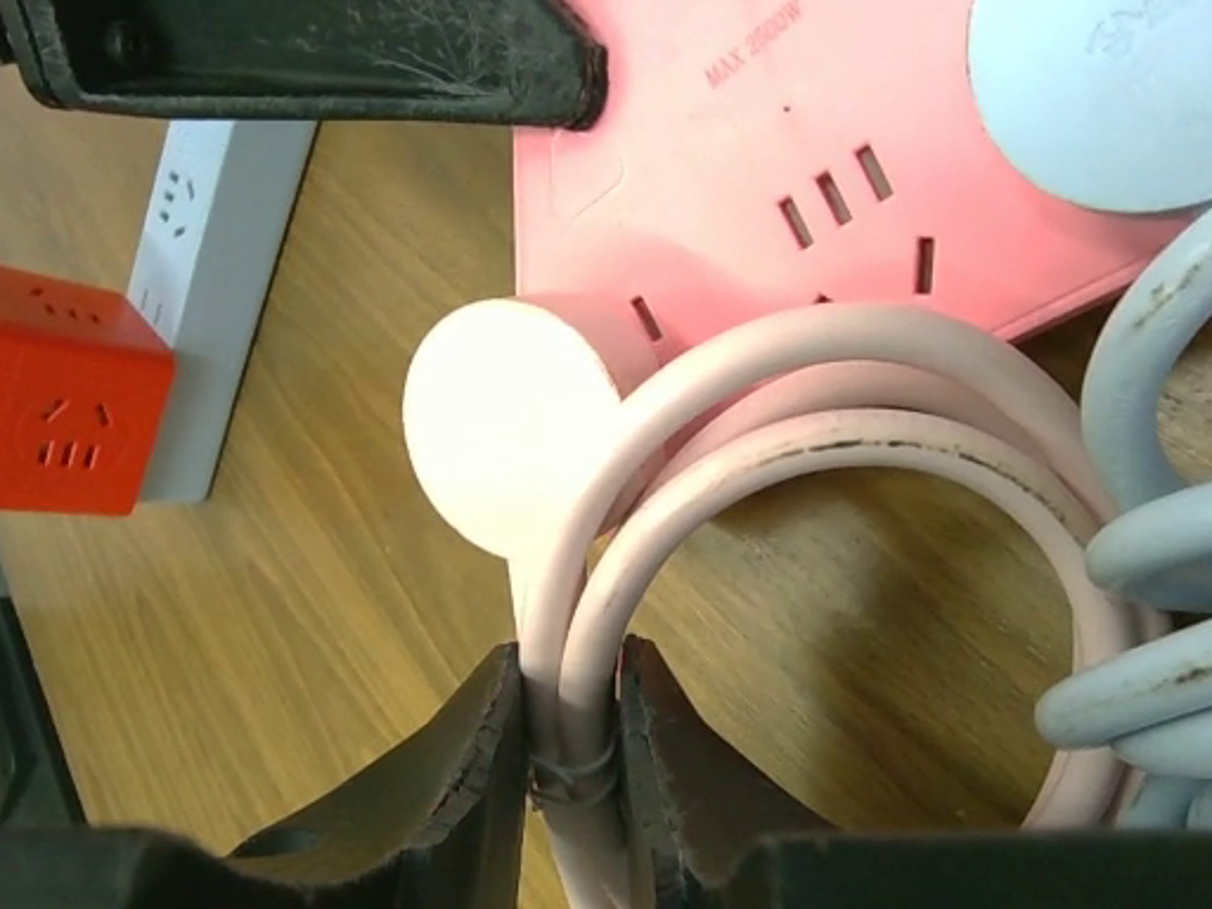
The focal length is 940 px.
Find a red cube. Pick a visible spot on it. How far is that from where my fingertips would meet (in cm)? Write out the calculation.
Where the fingertips would meet: at (580, 662), depth ≈ 14.9 cm
Red cube: at (27, 379), depth ≈ 26.2 cm
Ahead = object depth - fingertip depth = 26.2 - 14.9 = 11.3 cm
Right of the fingertips ≈ -16.1 cm
Down from the fingertips ≈ -6.5 cm
Total distance = √(ahead² + right² + down²) = √(11.3² + (-16.1)² + (-6.5)²) = 20.7 cm
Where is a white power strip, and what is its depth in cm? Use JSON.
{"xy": [226, 173], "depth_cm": 27.9}
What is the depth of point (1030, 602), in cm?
15.3
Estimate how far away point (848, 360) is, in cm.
12.1
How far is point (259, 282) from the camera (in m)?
0.305
